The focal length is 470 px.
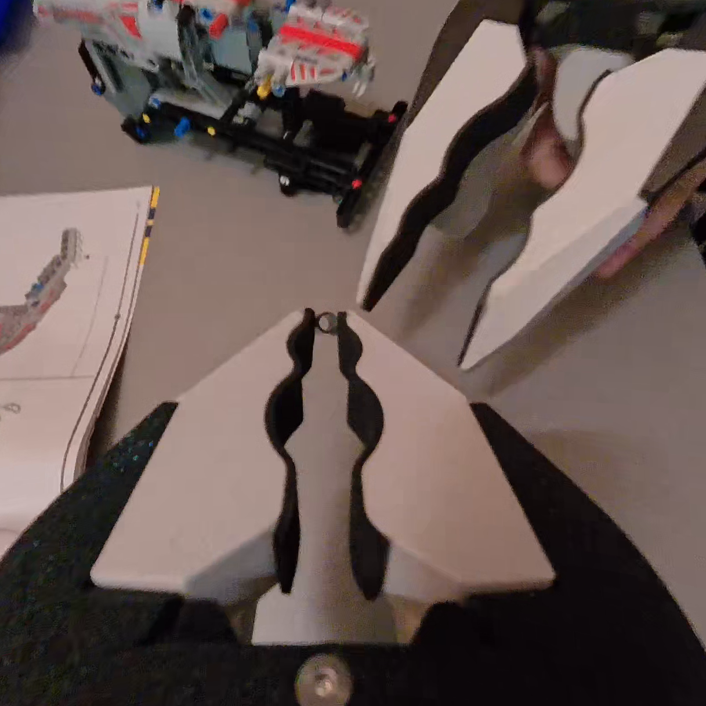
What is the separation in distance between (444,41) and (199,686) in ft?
0.634

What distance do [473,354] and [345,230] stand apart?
0.430 feet

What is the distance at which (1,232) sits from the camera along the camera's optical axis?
26.6 cm

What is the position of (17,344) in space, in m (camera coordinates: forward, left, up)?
(0.231, 0.175, 0.004)

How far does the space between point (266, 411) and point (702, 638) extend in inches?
7.15

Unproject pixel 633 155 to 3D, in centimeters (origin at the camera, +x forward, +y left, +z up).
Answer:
(13.4, -7.5, 5.3)

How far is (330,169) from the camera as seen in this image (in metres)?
0.245

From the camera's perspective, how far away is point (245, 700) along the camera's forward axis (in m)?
0.047

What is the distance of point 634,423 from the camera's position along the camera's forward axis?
0.203m

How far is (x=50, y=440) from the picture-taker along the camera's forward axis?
0.194 meters

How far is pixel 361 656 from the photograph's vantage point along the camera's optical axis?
0.052 meters

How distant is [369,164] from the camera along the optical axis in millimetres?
249

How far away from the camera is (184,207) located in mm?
267

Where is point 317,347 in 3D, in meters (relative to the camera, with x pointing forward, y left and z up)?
(0.225, 0.019, 0.002)

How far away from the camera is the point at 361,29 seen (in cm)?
21.2
